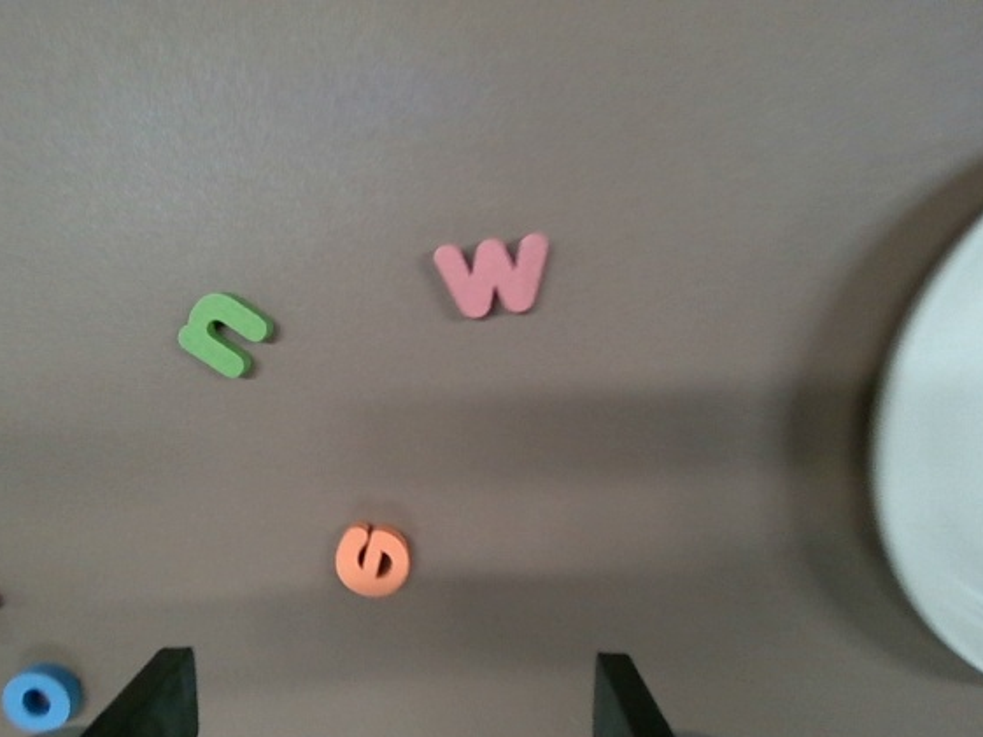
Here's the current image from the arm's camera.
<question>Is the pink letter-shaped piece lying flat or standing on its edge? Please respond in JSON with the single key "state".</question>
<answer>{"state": "lying flat"}</answer>
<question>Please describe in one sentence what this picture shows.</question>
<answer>The picture shows several colourful letter-shaped pieces scattered on a greyish-brown surface, with part of a pale, round-edged object at the right and two dark gripper fingers at the bottom.</answer>
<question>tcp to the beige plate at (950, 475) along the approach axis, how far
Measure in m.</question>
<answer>Approx. 0.07 m.</answer>
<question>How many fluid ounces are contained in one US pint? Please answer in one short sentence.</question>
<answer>One US pint contains 16 US fluid ounces.</answer>
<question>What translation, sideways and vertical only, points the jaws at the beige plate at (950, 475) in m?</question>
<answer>Needs 0.18 m to the right and 0.03 m up to point at the beige plate at (950, 475).</answer>
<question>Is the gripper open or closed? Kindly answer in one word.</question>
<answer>Open</answer>
